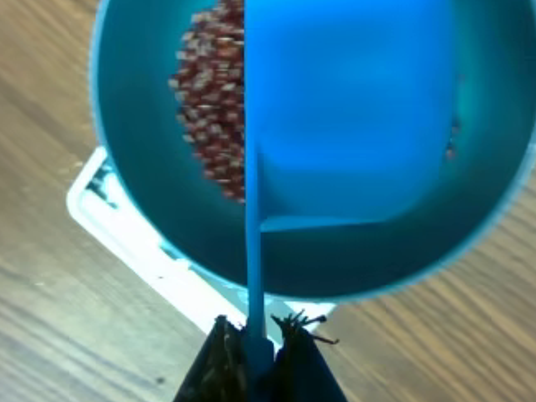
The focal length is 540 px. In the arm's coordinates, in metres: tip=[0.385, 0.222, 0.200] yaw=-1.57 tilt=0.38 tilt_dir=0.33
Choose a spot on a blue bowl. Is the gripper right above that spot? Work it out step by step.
Blue bowl: at (330, 264)
Spot straight below the gripper: (325, 192)
Gap right in the image ≈ 0.006 m
Gap up in the image ≈ -0.018 m
Image right, in the arm's axes = (cos(yaw), sin(yaw)) = (cos(-1.57), sin(-1.57)) = (0.001, -1.000)
Image up, in the arm's axes = (-sin(yaw), cos(yaw)) = (1.000, 0.001)
Move = gap right × image right + gap up × image up = 0.006 × (0.001, -1.000) + (-0.018) × (1.000, 0.001) = (-0.018, -0.006) m
New position = tip + move = (0.385, 0.222) + (-0.018, -0.006) = (0.367, 0.216) m
Length of the move = √((-0.018)² + (-0.006)²) = 0.019 m
Lined up (within 0.02 m)? 0.019 < 0.02, so yes
